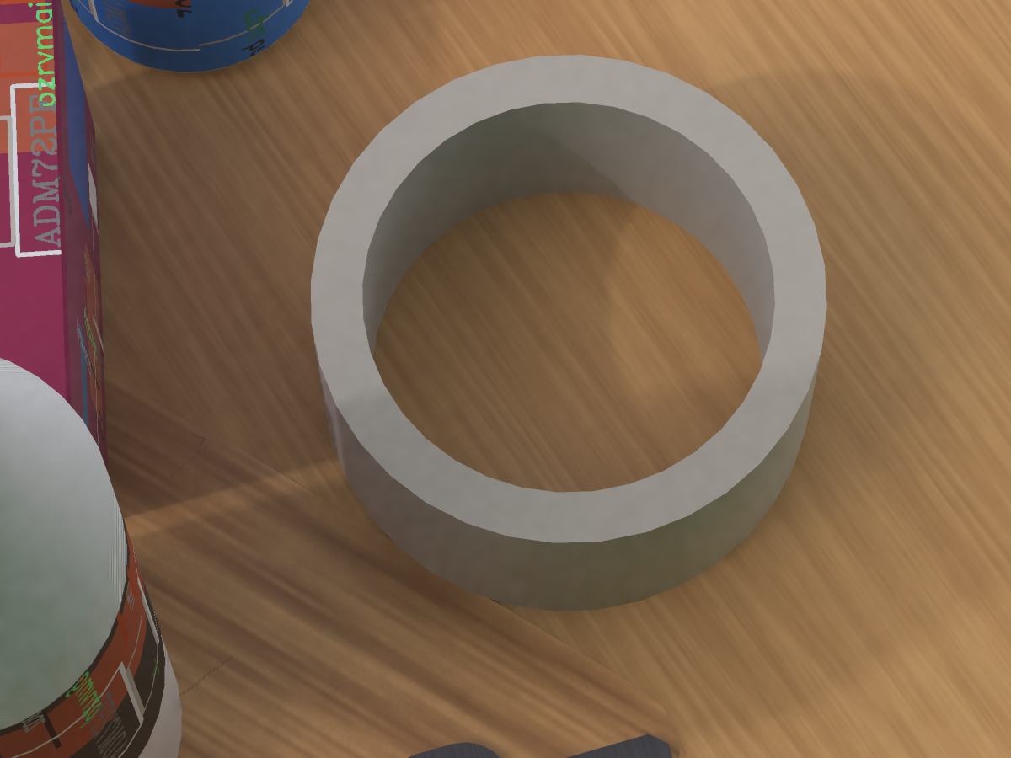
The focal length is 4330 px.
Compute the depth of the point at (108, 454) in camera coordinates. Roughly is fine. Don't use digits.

eighty-four centimetres

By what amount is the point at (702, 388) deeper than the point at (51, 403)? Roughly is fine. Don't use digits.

fifteen centimetres

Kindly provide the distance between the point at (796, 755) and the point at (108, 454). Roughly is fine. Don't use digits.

fourteen centimetres

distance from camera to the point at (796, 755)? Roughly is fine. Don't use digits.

eighty-two centimetres

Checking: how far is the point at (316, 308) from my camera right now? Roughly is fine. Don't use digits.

eighty centimetres

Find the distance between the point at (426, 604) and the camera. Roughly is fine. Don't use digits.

eighty-three centimetres

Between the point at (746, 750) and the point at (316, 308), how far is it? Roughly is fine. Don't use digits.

twelve centimetres

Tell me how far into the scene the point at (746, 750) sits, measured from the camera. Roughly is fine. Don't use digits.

eighty-two centimetres

